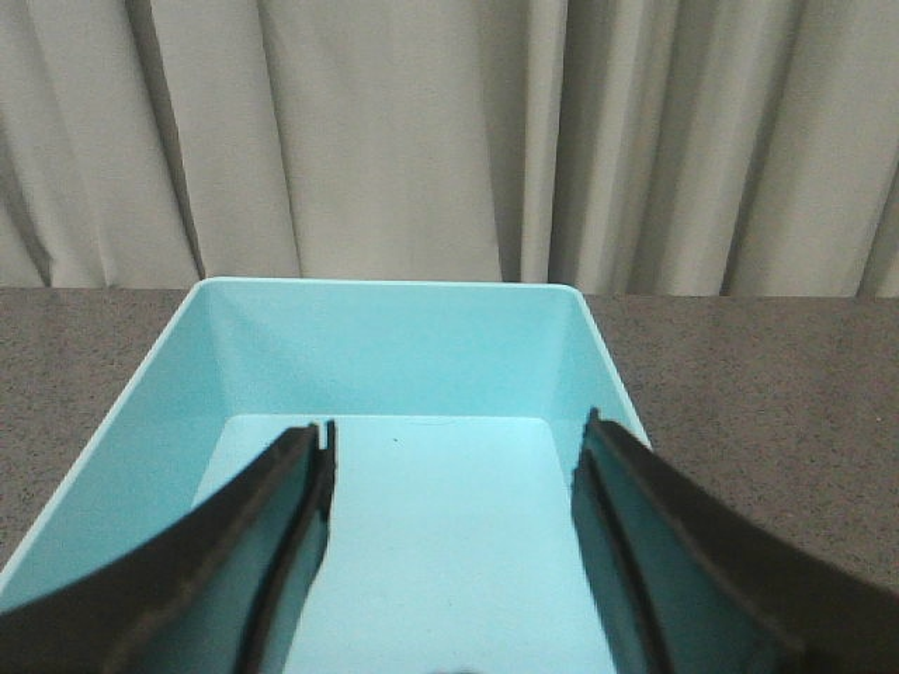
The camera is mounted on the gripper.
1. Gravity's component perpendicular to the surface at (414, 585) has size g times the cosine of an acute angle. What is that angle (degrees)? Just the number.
0
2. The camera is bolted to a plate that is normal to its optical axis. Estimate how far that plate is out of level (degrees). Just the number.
60
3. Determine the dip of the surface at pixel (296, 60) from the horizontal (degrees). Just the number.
90
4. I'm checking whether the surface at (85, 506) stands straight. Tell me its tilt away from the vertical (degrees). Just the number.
4
